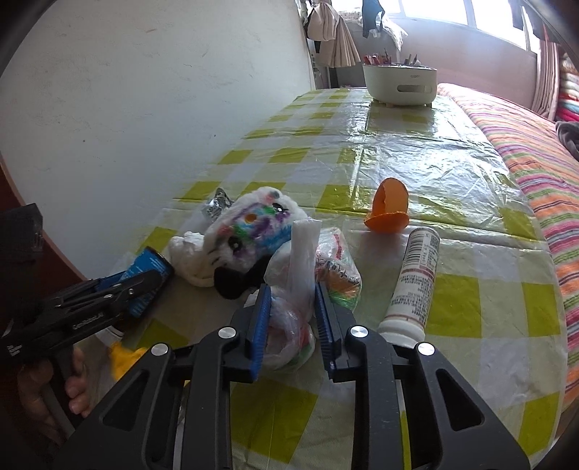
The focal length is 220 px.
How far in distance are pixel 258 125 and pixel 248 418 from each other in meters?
0.58

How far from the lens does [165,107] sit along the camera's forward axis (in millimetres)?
452

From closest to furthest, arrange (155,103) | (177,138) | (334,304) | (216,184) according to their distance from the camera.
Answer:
(334,304) < (216,184) < (155,103) < (177,138)

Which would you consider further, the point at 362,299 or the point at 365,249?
the point at 365,249

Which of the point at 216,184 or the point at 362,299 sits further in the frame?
the point at 216,184

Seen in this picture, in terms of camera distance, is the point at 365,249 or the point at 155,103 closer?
the point at 365,249

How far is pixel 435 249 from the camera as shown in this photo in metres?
0.15

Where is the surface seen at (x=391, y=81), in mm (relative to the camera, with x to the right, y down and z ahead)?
(251, -392, 419)

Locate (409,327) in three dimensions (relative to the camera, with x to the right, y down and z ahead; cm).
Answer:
(6.8, 5.3, 10.9)

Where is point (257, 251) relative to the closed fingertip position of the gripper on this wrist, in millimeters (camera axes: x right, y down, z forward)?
(-26, -26, 34)

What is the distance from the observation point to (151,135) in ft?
1.44

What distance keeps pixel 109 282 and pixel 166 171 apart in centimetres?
43.8

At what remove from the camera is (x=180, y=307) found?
0.19 m

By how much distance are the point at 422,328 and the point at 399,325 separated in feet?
0.05

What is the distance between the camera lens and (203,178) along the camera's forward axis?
1.196 ft

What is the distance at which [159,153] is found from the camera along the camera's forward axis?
1.570 ft

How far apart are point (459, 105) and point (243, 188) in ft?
2.41

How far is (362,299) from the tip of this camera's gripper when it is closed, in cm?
6.2

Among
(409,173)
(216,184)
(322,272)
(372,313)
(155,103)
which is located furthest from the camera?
(155,103)

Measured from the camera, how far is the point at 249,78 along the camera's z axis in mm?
703

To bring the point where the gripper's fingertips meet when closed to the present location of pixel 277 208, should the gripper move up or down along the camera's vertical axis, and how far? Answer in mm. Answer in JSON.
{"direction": "up", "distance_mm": 60}

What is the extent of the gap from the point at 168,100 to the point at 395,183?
59.5cm

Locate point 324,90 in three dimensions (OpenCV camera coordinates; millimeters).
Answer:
(133, -585, 747)

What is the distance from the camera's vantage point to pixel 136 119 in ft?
1.27

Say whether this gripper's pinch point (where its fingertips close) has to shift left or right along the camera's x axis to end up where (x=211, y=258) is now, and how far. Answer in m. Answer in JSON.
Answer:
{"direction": "left", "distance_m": 0.064}

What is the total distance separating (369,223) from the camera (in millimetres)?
184

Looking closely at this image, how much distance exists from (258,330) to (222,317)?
10.5cm
